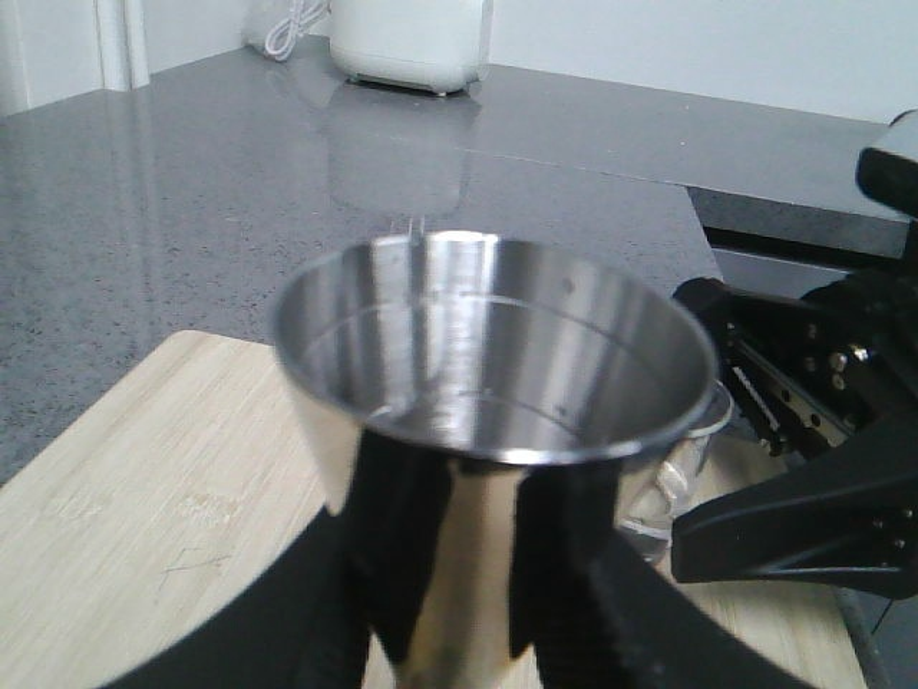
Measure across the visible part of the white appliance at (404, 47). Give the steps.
True size ≈ 21.1 cm
Opposite edges: (330, 47), (488, 47)
Size in the image = 488 - 330 = 158 px
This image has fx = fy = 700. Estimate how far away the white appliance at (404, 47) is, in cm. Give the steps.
Distance = focal length × true size / size in the image = 700 × 21.1 / 158 = 93.5 cm
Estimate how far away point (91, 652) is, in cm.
19.0
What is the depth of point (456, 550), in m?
0.069
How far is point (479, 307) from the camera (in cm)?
11.4
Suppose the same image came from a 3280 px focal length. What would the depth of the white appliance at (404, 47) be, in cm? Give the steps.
Distance = focal length × true size / size in the image = 3280 × 21.1 / 158 = 438.0 cm
